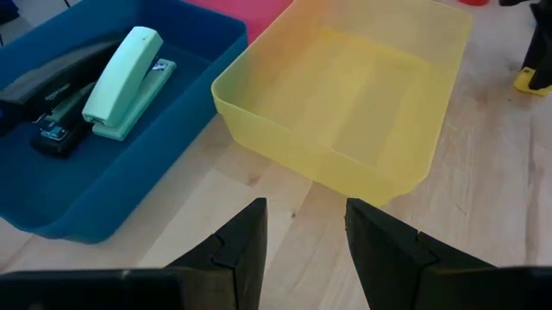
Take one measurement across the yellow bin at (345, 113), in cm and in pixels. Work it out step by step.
True size ≈ 18.6 cm
Edges: (240, 54), (444, 114)
Size in the image = √((444 − 240)² + (114 − 54)²) = 213 px
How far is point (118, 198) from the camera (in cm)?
21.5
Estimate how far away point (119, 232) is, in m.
0.23
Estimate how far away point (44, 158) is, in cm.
26.9
